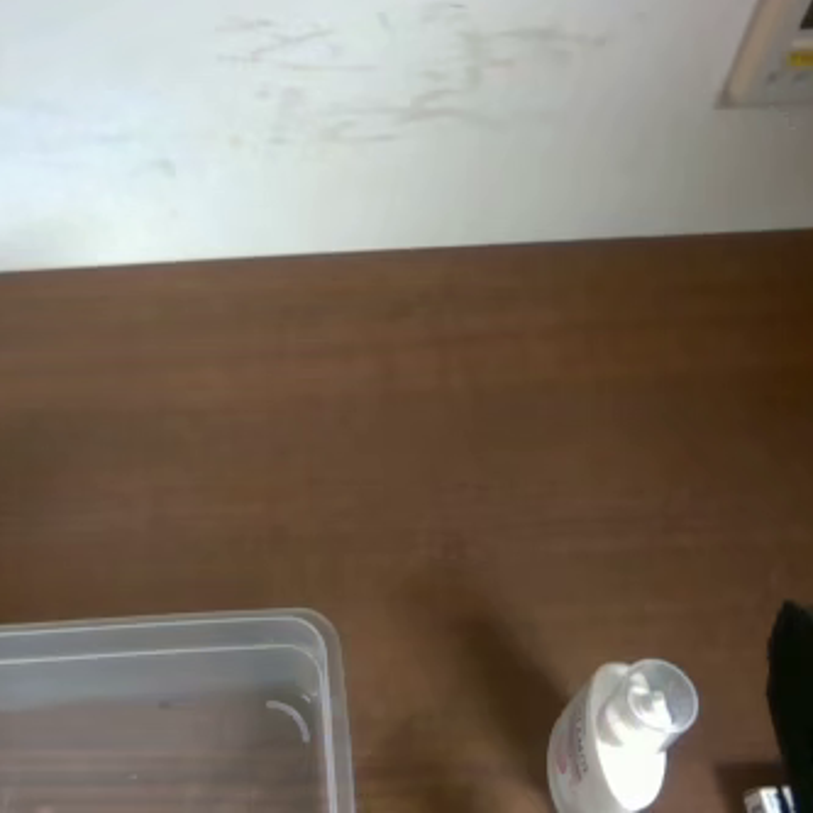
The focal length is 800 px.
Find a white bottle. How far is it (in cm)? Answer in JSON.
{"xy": [628, 716], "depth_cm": 32.1}
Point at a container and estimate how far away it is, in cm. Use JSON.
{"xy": [177, 711], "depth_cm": 44.6}
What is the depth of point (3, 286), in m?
0.658
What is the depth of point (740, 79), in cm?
56.7
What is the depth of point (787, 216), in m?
0.678
